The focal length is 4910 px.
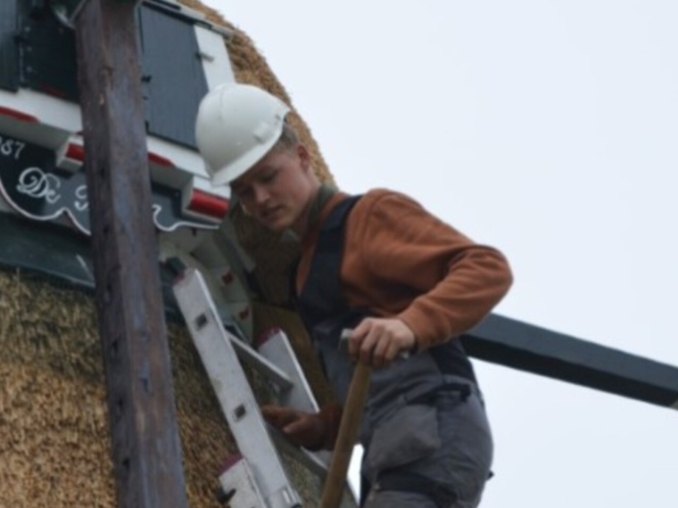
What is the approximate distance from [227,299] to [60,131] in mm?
1072

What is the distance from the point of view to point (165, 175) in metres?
11.8

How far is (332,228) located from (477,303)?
0.58 meters

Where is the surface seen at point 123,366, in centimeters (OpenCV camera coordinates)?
(-46, 24, 1046)

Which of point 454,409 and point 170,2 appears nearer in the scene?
point 454,409

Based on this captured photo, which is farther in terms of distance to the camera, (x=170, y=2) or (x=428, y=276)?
(x=170, y=2)

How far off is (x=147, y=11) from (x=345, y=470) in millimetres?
2400

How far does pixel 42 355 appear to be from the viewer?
11052 mm

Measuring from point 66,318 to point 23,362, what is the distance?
35 centimetres

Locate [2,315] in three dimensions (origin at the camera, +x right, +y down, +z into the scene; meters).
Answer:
(-0.76, 0.14, 11.08)

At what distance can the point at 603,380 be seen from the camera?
13135mm

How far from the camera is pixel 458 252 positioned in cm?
1012

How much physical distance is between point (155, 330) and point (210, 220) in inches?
51.3

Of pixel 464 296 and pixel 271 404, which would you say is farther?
pixel 271 404

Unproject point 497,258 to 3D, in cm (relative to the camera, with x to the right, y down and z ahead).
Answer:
(33, 1, 1011)

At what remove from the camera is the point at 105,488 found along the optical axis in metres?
10.6

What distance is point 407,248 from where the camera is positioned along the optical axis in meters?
10.2

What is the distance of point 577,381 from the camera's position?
43.2 feet

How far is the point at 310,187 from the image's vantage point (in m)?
10.6

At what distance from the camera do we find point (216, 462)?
36.7ft

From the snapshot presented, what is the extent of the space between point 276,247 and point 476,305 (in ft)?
7.72
